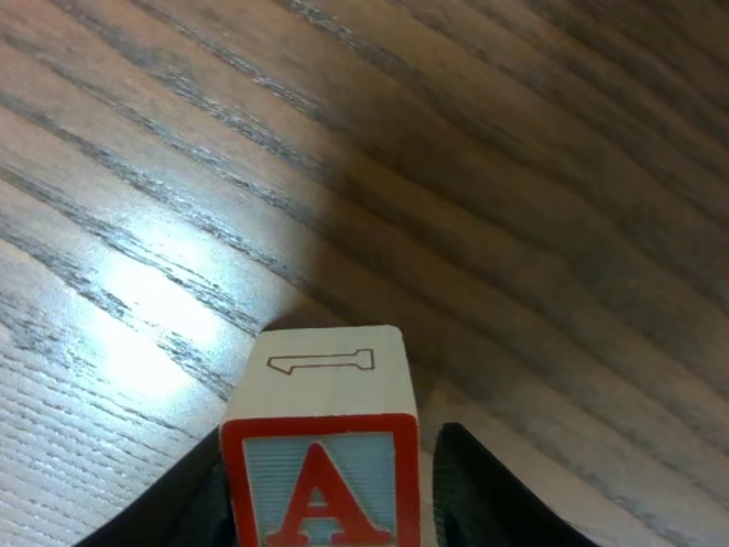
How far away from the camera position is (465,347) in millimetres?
101

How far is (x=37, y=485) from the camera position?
111 mm

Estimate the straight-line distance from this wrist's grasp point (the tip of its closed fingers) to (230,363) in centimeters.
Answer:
2.7

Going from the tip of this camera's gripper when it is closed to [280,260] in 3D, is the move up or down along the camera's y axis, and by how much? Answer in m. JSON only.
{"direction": "up", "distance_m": 0.036}

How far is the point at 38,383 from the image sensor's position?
102 millimetres

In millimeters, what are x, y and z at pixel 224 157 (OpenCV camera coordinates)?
(-26, -21, 88)

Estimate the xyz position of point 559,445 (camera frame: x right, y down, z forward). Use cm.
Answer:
(4.3, 3.8, 11.0)

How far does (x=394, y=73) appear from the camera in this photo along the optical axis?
84 millimetres

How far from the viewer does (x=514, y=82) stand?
0.281ft

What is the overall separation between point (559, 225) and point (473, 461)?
4.6cm

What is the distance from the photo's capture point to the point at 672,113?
0.288 ft

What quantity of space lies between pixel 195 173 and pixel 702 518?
136 millimetres

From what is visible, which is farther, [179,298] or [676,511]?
[676,511]

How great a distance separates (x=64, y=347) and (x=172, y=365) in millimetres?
23

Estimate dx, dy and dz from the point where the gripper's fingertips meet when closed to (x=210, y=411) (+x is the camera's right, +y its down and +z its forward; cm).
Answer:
(-2.7, -0.4, 1.0)

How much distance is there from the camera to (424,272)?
96 mm

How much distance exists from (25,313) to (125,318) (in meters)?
0.02

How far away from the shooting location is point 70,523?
11.5 cm

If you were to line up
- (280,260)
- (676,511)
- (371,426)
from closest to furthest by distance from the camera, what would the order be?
1. (371,426)
2. (280,260)
3. (676,511)

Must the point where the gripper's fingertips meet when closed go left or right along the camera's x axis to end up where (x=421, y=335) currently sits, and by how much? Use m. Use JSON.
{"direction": "right", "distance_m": 0.018}

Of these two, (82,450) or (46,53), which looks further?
(82,450)

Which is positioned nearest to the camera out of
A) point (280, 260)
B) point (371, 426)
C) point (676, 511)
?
point (371, 426)

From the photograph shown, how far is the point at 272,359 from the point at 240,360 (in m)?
0.02

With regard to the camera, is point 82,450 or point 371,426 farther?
point 82,450

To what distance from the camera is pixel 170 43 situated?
82 mm

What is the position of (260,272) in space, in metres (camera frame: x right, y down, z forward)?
(-0.020, 0.000, 0.095)

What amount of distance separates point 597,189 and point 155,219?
3.23 inches
